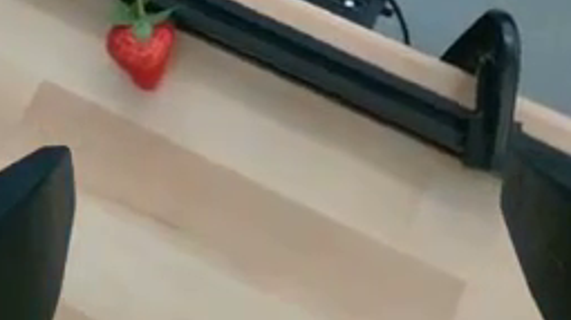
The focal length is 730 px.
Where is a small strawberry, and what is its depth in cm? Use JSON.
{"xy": [142, 32], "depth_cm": 34.4}
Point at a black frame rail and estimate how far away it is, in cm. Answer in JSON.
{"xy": [464, 130], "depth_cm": 34.2}
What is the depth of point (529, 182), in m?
0.10
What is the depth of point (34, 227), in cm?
8.7
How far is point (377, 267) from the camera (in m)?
0.34
